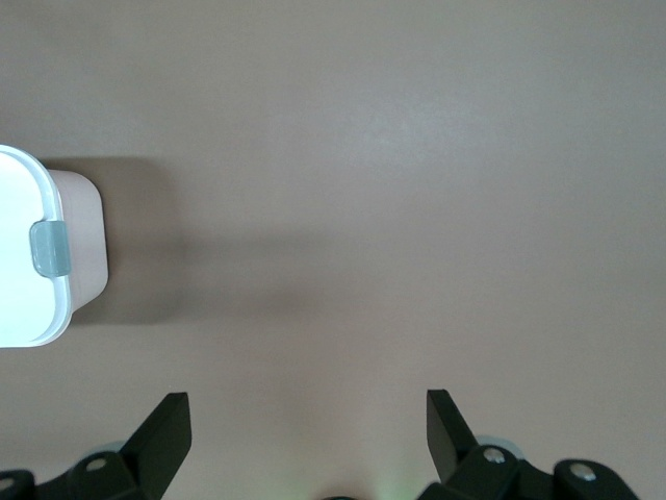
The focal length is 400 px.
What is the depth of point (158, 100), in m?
0.574
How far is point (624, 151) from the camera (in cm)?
57.5
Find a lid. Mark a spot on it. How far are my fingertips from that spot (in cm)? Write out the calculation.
Where the fingertips would meet: at (309, 398), depth: about 16.4 cm
Lid: at (35, 301), depth: about 46.9 cm
Ahead = object depth - fingertip depth = 46.9 - 16.4 = 30.5 cm
Right of the fingertips: about -34.2 cm
Down from the fingertips: about -0.1 cm
Distance = sqrt(ahead^2 + right^2 + down^2) = sqrt(30.5^2 + (-34.2)^2 + (-0.1)^2) = 45.8 cm
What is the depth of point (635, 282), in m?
0.610
